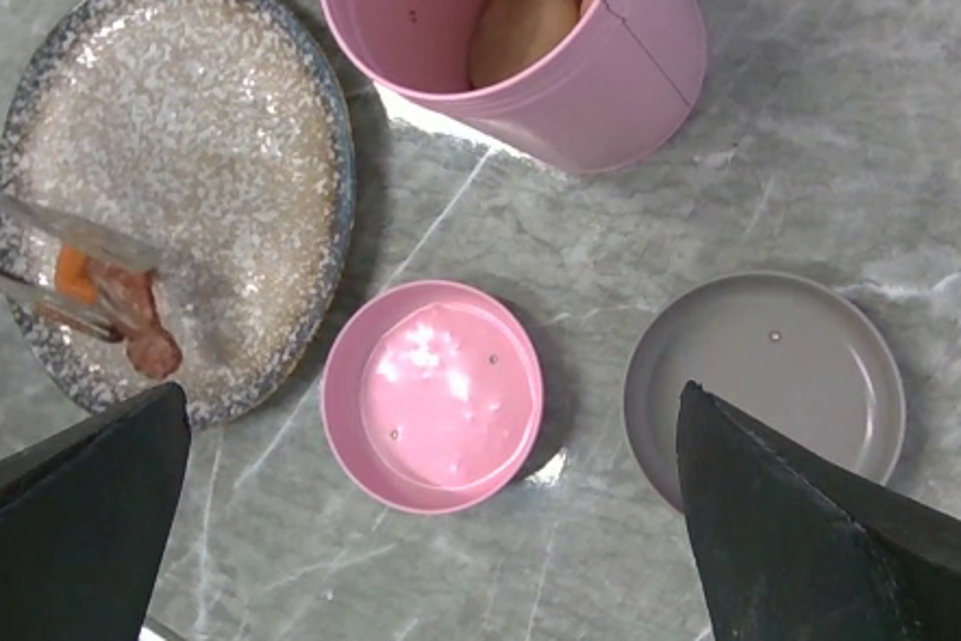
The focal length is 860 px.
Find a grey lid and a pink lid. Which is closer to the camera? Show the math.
Grey lid: pixel (772, 342), depth ~ 37.0 cm
Pink lid: pixel (433, 379), depth ~ 43.4 cm
Compare the depths: 37.0 < 43.4
Answer: grey lid
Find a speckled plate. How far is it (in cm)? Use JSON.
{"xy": [177, 118], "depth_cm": 50.6}
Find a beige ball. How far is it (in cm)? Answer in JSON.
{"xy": [531, 16], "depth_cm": 37.6}
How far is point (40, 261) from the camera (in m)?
0.550
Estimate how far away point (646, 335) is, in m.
0.371
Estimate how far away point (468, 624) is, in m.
0.436
